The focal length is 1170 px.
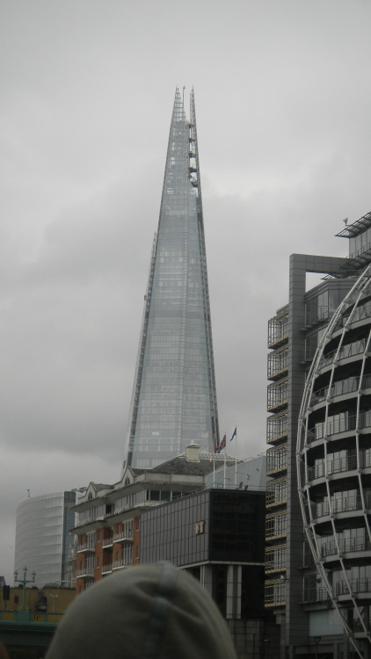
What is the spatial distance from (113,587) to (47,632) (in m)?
74.3

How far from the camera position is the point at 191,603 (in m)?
3.93

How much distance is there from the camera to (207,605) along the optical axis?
13.1ft

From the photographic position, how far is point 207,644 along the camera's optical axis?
13.0 feet

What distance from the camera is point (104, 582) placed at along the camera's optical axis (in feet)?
12.8

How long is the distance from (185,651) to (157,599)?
19 cm

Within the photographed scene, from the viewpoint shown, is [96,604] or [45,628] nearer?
[96,604]

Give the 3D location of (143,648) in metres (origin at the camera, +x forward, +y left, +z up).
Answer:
(3.86, 0.14, -1.05)

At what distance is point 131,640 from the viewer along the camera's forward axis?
382 cm

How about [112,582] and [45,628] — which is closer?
[112,582]

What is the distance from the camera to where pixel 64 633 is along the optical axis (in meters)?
3.95

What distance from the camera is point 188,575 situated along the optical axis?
4.12m

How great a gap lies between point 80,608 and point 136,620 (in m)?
0.20

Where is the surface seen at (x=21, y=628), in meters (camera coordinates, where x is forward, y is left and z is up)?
(73.88, 10.35, -18.90)

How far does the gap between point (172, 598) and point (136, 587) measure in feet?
0.48

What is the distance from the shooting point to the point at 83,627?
389 centimetres

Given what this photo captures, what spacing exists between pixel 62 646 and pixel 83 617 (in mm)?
139

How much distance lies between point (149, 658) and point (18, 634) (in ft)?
246

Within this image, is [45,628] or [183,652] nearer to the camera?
[183,652]

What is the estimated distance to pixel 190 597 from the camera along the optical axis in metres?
3.94

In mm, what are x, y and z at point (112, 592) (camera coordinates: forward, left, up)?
(3902, 242, -878)
